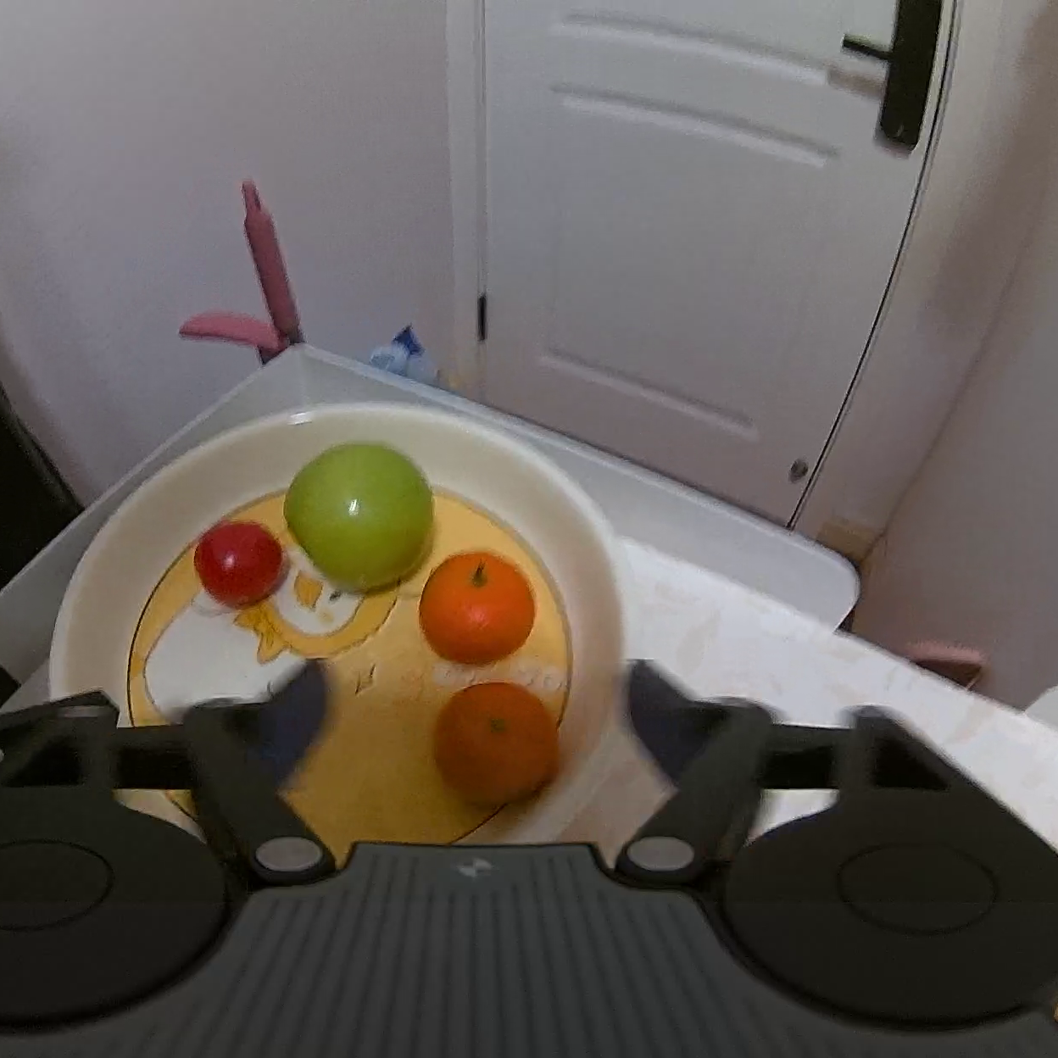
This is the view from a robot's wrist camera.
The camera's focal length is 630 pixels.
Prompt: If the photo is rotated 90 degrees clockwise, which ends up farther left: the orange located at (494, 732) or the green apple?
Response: The orange.

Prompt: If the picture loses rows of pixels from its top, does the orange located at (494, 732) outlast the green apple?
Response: Yes.

